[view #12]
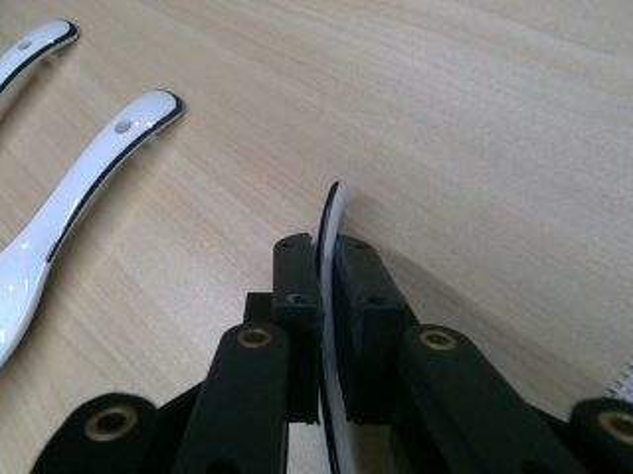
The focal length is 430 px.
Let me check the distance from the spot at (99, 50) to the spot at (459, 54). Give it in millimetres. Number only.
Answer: 138
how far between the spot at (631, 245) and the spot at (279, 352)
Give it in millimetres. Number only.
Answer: 82
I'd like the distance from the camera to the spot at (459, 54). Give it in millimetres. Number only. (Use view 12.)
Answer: 122
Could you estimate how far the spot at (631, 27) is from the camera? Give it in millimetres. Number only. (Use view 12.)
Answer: 111
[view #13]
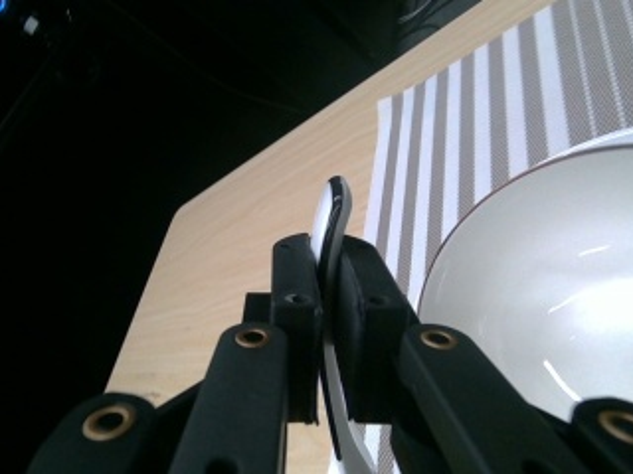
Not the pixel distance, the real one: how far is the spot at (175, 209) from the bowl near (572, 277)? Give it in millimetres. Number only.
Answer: 1403
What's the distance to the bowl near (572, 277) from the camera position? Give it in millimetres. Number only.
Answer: 185
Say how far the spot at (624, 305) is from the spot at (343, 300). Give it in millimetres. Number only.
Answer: 147
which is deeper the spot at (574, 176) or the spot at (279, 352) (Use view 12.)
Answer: spot at (574, 176)
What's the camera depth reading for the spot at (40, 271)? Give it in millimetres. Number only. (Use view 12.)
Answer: 131
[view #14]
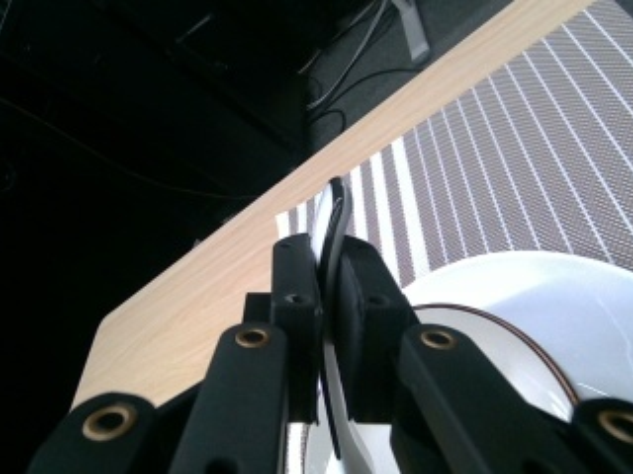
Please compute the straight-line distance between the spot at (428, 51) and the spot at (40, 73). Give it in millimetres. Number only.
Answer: 1285
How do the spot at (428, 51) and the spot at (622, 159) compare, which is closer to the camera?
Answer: spot at (622, 159)
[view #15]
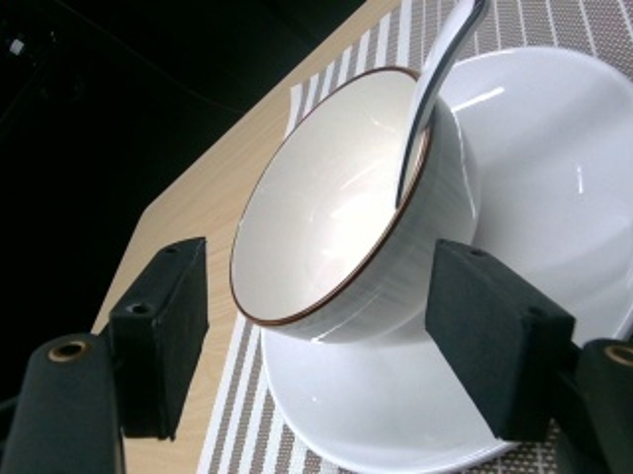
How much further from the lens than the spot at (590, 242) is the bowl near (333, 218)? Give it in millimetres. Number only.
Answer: 68
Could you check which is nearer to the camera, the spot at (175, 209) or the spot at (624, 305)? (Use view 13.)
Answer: spot at (624, 305)
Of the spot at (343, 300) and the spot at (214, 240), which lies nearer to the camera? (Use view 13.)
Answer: spot at (343, 300)
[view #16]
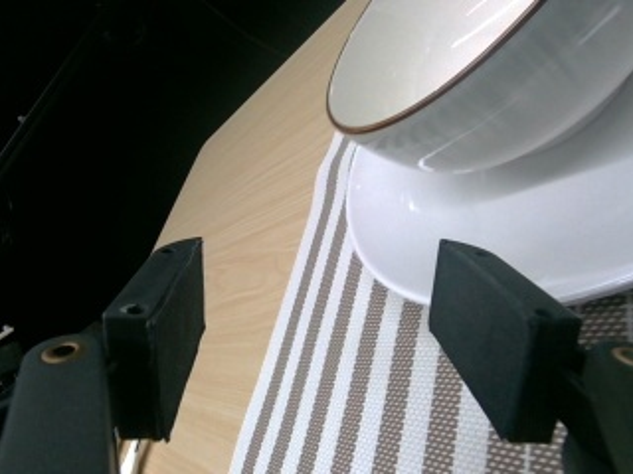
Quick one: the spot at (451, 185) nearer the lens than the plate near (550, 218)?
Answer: No.
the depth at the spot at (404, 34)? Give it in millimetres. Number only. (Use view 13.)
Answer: 1741
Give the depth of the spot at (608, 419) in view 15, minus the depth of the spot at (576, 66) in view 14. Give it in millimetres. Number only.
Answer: -218
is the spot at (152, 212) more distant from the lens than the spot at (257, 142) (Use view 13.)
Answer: No.
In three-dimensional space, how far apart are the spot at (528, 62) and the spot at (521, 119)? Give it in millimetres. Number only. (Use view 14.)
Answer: 47
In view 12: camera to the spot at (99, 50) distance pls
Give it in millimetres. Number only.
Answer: 167
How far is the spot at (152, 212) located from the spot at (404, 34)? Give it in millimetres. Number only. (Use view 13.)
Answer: 1199
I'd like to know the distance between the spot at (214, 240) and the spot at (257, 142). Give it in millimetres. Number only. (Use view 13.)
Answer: 1163
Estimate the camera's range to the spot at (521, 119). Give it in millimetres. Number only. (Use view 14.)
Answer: 287
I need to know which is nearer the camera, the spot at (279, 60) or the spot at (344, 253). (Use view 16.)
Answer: spot at (344, 253)
